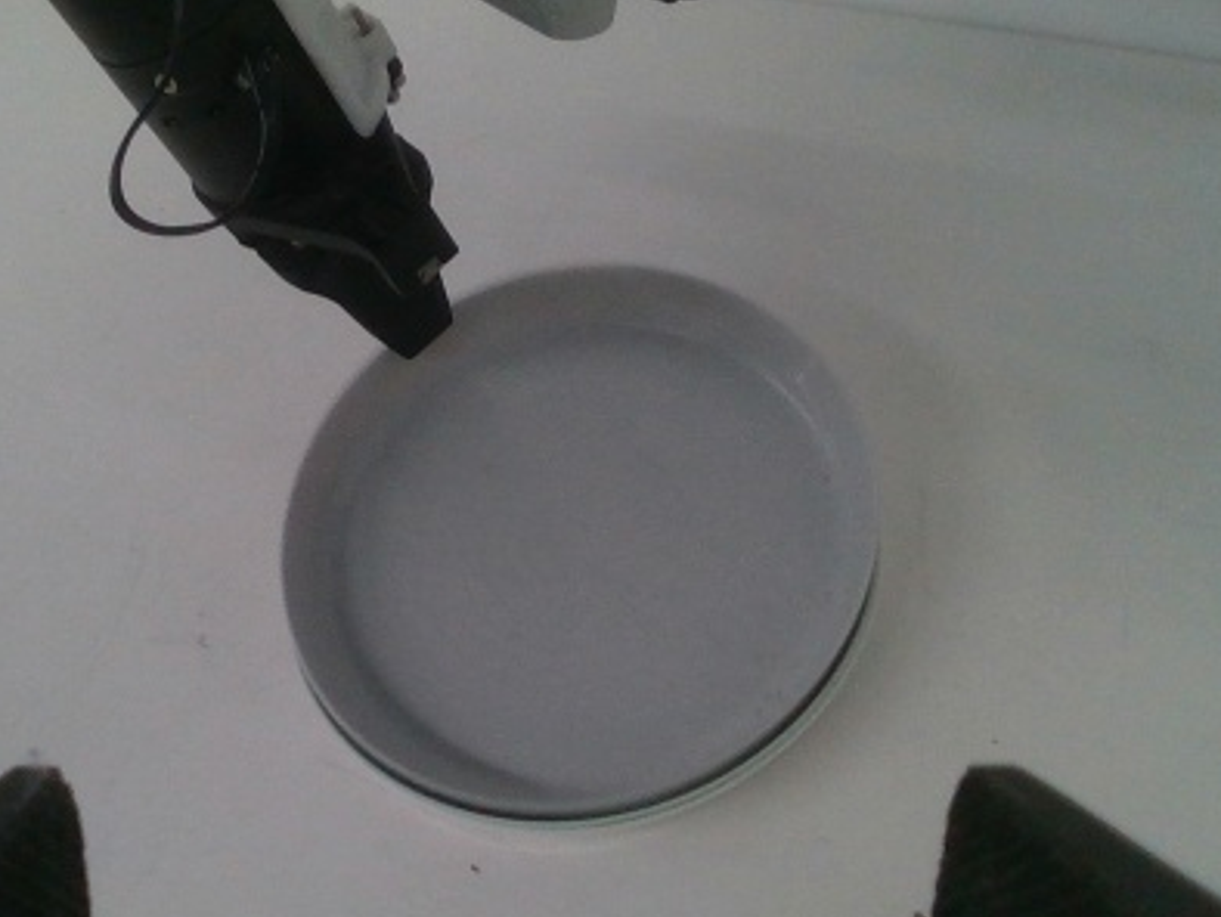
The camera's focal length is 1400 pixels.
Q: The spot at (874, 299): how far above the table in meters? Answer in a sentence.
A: Relative to the table, the height of the spot at (874, 299) is 0.000 meters.
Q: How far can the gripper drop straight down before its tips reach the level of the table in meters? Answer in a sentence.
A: The fingertips are 0.276 meters off the table.
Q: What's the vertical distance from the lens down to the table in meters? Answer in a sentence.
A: The lens's height over the table is 0.389 meters.
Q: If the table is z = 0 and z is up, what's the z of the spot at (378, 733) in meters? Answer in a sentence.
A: Relative to the table, the height of the spot at (378, 733) is 0.020 meters.
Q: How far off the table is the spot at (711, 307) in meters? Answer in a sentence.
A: Relative to the table, the height of the spot at (711, 307) is 0.020 meters.
